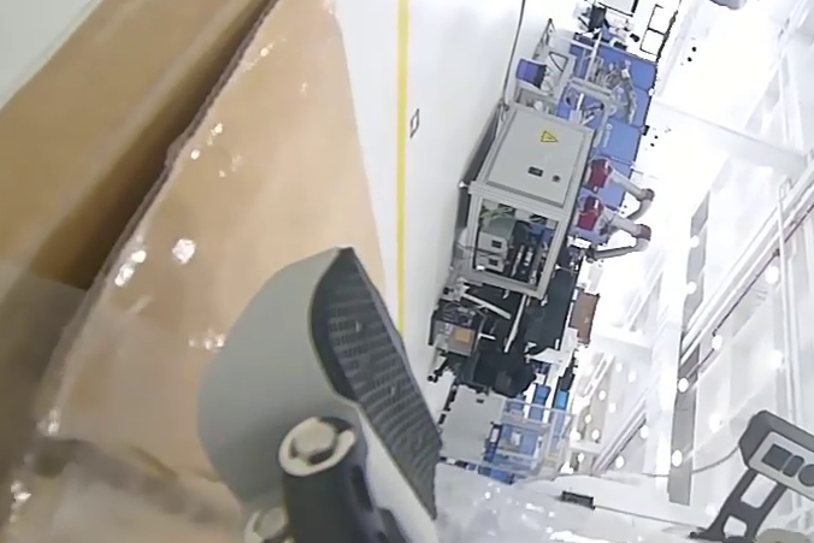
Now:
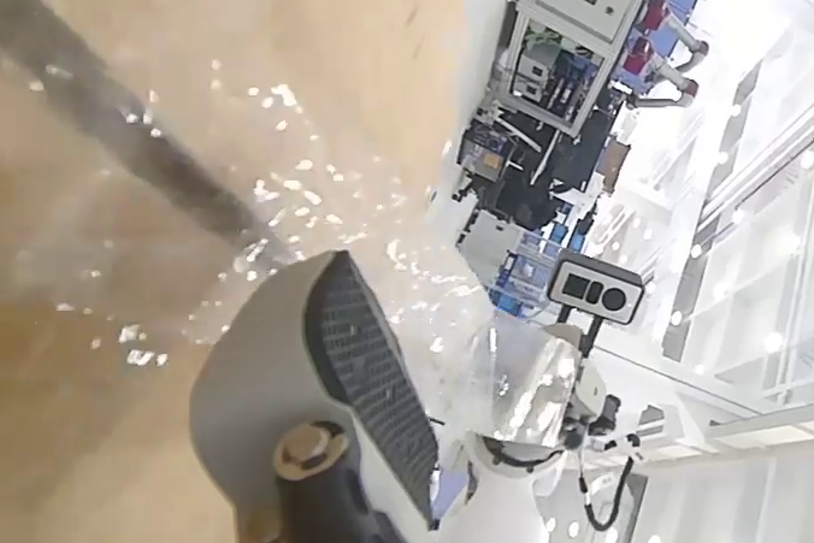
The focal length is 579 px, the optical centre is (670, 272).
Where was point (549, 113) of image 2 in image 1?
[514, 281]
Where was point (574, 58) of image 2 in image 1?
[530, 226]
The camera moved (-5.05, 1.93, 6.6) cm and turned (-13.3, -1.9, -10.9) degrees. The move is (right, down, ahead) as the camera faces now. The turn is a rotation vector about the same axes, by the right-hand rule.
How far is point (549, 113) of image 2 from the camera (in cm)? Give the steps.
In image 1: (514, 281)
Lens distortion: small
Corrected for the turn = (514, 281) rotated by (13.3, 1.9, 10.9) degrees = (544, 117)
Parallax in x = 544 - 549 = -5 px, too small to triangulate
Estimated depth ≈ 505.4 cm
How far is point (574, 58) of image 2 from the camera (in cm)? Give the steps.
In image 1: (530, 226)
Lens distortion: small
Corrected for the turn = (530, 226) rotated by (13.3, 1.9, 10.9) degrees = (568, 62)
Parallax in x = 568 - 574 = -6 px, too small to triangulate
Estimated depth ≈ 474.2 cm
